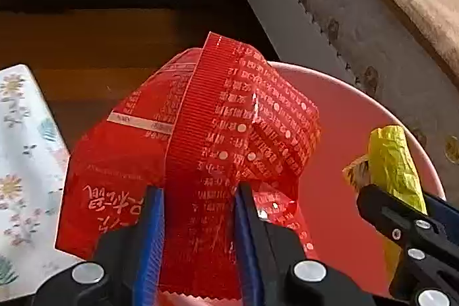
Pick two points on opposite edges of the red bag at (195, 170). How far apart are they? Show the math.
Actual span ≈ 9.5 cm
Edges: (177, 292), (216, 34)
Span in pixels = √((216 - 177)² + (292 - 34)²) = 261 px
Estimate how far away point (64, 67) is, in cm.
108.1
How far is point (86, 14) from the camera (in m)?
1.27
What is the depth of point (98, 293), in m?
0.07
